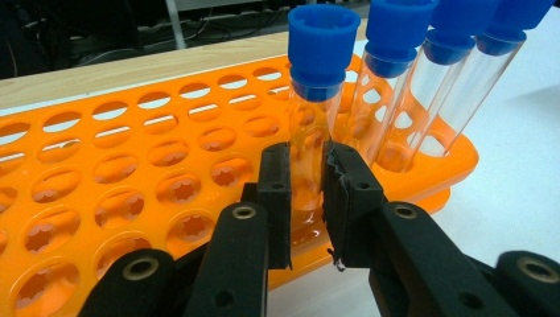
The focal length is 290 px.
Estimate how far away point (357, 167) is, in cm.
8.2
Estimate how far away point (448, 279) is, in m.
0.05
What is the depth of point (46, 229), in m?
0.10
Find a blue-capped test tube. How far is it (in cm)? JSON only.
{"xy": [497, 44], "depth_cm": 9.2}
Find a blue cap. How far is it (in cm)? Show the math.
Position in the image: (399, 16)
Opposite edges: (367, 38), (423, 38)
Size in the image = 423 − 367 = 56 px
Actual size ≈ 1.4 cm
Distance from the camera = focal length × actual size ÷ size in the image = 290 × 1.4 ÷ 56 = 7.2 cm
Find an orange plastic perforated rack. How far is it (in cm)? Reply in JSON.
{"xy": [128, 161], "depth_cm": 12.8}
